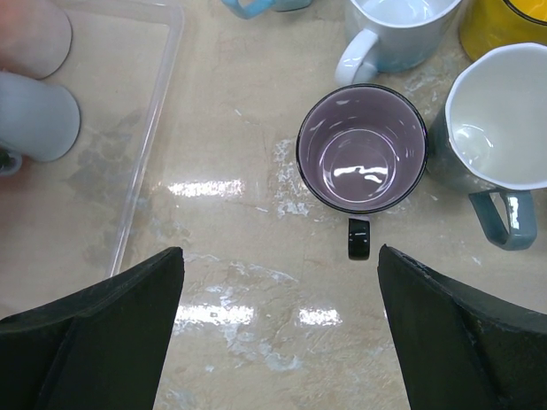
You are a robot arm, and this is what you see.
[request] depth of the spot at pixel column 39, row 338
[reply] The spot at pixel column 39, row 338 sits about 0.063 m away.
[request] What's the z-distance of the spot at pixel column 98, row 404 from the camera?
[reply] Somewhere near 0.082 m.
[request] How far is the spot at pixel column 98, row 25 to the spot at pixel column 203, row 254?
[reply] Best guess: 0.277 m.
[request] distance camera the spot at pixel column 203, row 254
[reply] Somewhere near 0.348 m.
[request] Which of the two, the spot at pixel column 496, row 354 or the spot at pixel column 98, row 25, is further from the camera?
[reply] The spot at pixel column 98, row 25, by depth.
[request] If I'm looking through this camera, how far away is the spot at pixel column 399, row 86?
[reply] 0.315 m from the camera.
